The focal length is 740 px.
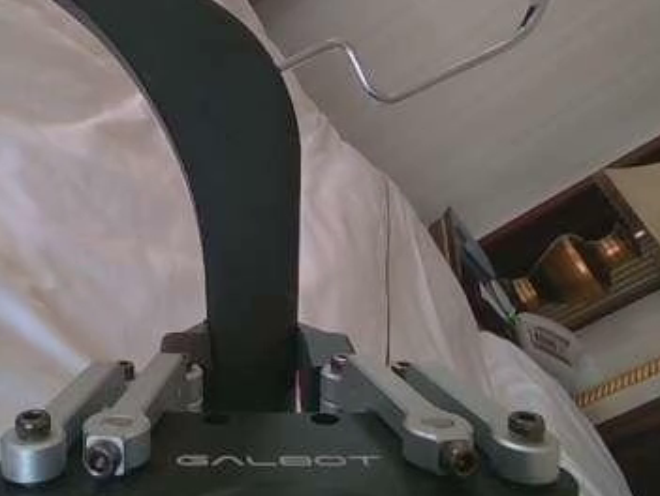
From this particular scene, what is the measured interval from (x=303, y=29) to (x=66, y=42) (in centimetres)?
297.7

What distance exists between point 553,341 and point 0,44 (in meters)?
1.864

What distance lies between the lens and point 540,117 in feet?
11.869

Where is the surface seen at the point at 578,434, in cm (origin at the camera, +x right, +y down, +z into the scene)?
(49.1, 37.2, 161.1)

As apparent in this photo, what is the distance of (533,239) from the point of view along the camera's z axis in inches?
146.41

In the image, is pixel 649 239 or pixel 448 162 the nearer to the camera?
pixel 649 239

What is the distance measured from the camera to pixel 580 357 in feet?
7.326

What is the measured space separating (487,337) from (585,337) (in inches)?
36.07

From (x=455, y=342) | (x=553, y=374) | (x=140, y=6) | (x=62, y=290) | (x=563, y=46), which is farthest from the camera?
(x=563, y=46)

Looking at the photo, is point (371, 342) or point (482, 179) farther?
point (482, 179)

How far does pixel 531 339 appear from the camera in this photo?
2116 mm

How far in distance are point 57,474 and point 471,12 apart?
3600mm

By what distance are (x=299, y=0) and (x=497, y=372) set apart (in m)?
2.398

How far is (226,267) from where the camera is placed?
18.3cm

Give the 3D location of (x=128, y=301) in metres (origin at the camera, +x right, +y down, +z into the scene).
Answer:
(-0.156, 0.042, 0.560)

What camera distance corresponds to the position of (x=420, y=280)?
118.4cm

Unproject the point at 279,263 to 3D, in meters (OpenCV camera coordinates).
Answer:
(-0.013, 0.004, 0.187)

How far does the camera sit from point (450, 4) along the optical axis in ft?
11.331

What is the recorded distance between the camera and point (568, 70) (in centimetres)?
352.3

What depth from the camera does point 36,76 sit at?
617mm

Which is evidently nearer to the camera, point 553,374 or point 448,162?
point 553,374

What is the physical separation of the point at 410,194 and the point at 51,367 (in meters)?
3.417

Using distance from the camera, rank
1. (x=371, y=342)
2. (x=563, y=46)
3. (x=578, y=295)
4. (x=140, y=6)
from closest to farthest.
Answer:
(x=140, y=6) → (x=371, y=342) → (x=578, y=295) → (x=563, y=46)
